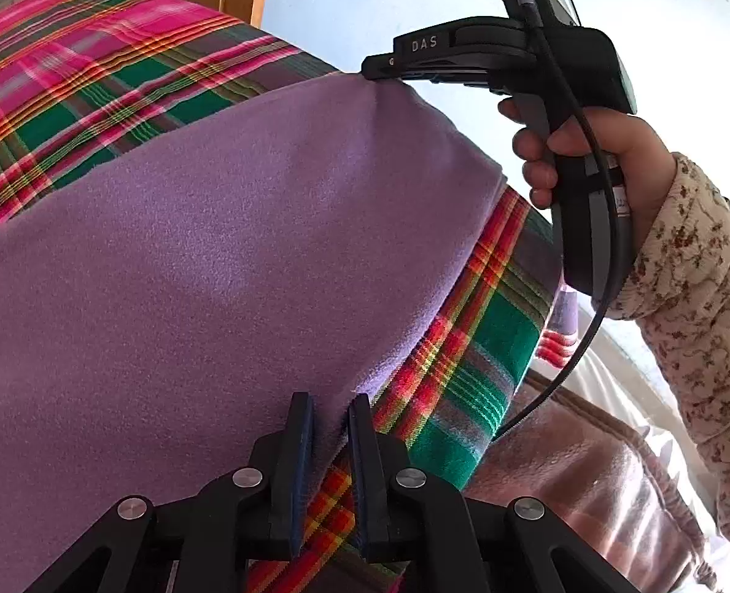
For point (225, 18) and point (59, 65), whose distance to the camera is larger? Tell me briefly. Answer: Looks like point (225, 18).
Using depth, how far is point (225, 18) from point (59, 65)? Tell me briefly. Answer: That's roughly 14.9 centimeters.
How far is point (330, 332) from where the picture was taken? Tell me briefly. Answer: About 13.9 centimeters.
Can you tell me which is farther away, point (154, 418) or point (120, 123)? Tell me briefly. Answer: I think point (120, 123).
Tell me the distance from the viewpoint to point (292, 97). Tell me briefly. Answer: Its depth is about 19.0 centimeters.
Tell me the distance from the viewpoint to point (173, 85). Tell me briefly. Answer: It's 18.8 centimeters away.
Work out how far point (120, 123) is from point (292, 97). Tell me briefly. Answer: About 10.1 centimeters, straight-line.
